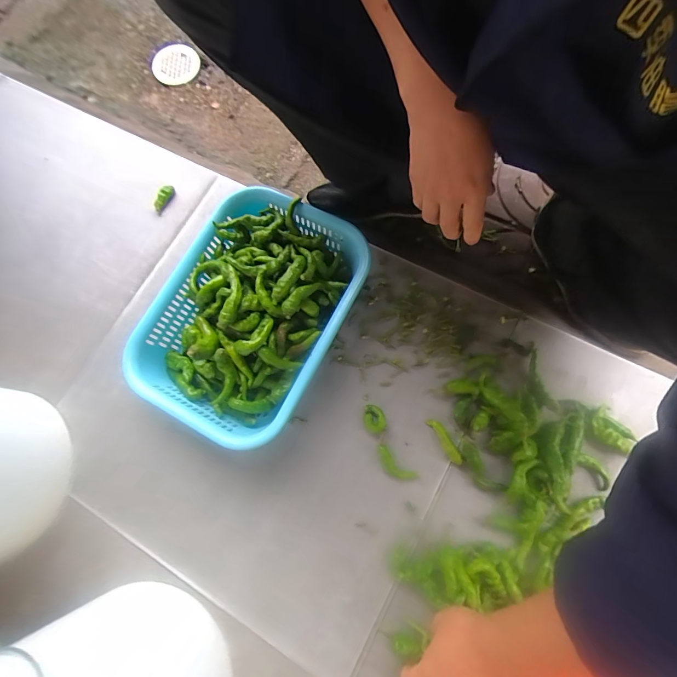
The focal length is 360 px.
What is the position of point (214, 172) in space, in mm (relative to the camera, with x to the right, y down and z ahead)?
(-223, -298, 653)

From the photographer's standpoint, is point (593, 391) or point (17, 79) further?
point (17, 79)

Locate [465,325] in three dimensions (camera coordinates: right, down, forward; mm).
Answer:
(199, -20, 572)

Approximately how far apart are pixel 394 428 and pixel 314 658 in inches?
12.13

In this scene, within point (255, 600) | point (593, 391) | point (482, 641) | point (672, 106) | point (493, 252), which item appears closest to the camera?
point (672, 106)

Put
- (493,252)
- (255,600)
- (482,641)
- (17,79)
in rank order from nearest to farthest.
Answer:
(482,641) < (255,600) < (493,252) < (17,79)

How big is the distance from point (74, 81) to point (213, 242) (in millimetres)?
557

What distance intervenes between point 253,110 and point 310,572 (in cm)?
86.0

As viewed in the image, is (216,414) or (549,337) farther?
(549,337)

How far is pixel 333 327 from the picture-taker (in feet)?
1.67

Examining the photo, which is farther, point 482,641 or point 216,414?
point 216,414

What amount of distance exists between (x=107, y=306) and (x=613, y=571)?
68.2 centimetres

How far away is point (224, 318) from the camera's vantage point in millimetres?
480

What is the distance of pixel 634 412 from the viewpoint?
0.51 metres

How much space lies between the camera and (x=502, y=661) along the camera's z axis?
341 mm

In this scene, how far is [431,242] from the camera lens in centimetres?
65.2

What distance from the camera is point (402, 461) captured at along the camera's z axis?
53.3cm

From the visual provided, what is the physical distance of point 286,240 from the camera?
0.56 meters

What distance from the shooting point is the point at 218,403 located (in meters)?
0.51

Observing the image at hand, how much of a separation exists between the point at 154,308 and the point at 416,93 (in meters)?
0.42

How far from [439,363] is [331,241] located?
253 mm

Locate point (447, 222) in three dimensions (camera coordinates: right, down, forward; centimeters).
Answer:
(12.5, -13.2, 41.5)

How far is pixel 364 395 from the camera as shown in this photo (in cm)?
56.1
